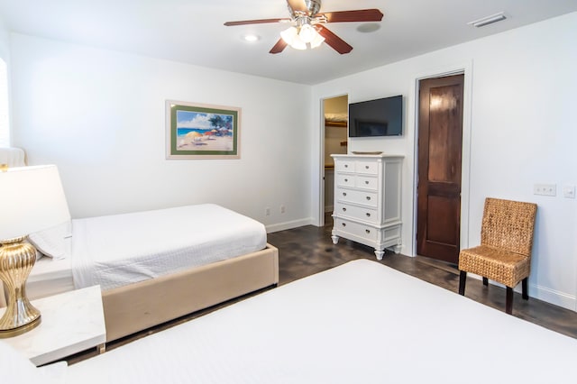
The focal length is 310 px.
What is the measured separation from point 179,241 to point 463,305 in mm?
1953

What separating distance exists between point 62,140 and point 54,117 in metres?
0.24

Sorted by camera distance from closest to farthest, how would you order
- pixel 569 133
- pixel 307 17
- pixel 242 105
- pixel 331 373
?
pixel 331 373, pixel 307 17, pixel 569 133, pixel 242 105

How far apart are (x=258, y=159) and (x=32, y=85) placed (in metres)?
2.75

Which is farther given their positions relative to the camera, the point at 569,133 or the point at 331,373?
the point at 569,133

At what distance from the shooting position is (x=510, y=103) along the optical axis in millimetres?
2887

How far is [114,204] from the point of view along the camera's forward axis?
3.62 meters

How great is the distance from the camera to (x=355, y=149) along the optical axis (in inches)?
179

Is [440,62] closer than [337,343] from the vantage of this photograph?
No

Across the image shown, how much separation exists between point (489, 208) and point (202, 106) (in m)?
3.56

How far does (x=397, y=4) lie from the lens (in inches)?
92.6

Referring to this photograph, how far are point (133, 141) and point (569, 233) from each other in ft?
14.7

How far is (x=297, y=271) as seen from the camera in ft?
11.1

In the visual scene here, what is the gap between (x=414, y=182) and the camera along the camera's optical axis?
12.5 ft

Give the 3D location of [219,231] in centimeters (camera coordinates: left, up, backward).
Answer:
(60, -34, -269)

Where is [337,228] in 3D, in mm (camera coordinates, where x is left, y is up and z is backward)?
(-698, -518, -4371)

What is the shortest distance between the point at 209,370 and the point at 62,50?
367 centimetres

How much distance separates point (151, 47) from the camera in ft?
11.0

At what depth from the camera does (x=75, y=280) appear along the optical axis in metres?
1.97

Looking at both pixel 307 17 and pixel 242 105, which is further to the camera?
pixel 242 105

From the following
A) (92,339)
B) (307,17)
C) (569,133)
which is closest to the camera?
(92,339)

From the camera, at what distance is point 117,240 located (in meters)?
2.43

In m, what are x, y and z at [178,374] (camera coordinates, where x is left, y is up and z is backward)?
(0.35, -0.59, -0.99)
